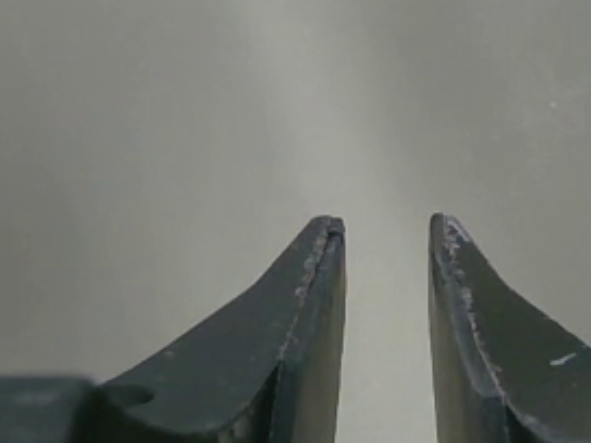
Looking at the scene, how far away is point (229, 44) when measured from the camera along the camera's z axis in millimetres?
303

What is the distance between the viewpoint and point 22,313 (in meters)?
0.306

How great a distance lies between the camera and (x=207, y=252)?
0.310 meters

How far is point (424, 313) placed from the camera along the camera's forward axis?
0.319 metres

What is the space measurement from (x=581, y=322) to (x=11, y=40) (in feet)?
0.766

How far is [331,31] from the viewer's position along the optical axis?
1.005 ft

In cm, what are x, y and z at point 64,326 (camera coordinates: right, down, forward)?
(-7.9, 3.6, 30.8)

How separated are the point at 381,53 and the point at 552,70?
0.222 feet

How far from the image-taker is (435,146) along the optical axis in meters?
0.314

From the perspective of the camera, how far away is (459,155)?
315mm

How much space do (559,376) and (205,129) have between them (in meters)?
0.239

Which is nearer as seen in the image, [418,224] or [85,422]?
[85,422]

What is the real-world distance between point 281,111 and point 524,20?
100 mm

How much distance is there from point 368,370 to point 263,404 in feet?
0.827

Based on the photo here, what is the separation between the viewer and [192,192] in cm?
30.7

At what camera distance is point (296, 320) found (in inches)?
3.88

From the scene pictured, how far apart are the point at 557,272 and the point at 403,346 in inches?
2.60

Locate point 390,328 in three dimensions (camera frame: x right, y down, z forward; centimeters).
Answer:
(3.6, 3.9, 31.9)

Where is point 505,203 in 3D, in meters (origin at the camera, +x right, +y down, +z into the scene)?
(0.080, -0.007, 0.319)
